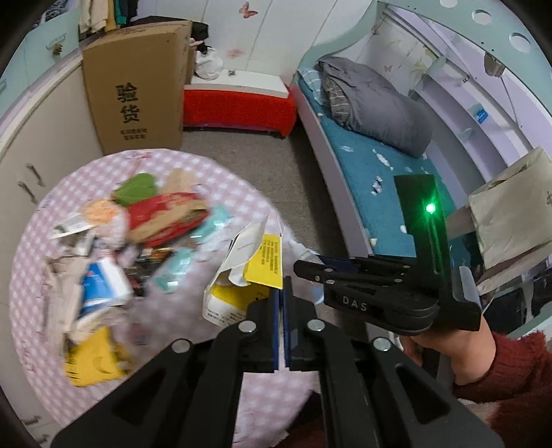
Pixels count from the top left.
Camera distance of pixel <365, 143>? 112.2cm.
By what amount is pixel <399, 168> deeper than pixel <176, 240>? 88.3cm.
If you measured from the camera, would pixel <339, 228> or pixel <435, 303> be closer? Pixel <435, 303>.
